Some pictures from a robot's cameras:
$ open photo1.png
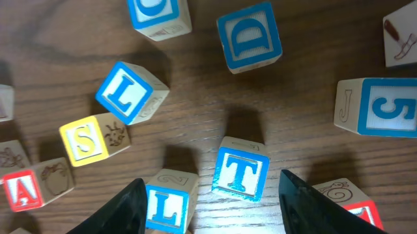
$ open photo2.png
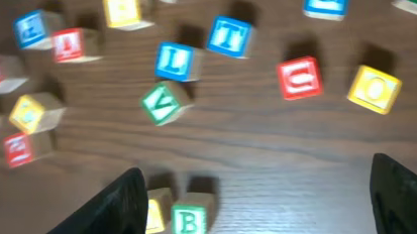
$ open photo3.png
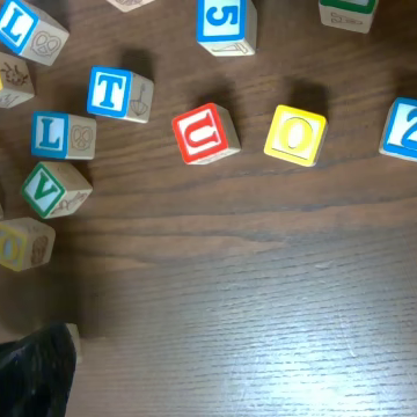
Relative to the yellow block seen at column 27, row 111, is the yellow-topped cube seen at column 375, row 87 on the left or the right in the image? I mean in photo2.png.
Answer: right
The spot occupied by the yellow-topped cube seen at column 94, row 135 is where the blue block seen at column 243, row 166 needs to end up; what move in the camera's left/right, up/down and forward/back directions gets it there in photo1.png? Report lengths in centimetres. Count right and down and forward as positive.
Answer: -9.5, -1.6, +1.5
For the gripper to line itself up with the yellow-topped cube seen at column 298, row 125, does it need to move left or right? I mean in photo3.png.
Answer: right
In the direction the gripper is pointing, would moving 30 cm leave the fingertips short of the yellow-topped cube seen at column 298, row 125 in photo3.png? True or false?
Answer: false
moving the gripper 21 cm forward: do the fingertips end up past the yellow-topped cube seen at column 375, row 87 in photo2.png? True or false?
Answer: true
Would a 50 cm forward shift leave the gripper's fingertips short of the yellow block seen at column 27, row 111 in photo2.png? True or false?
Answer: false
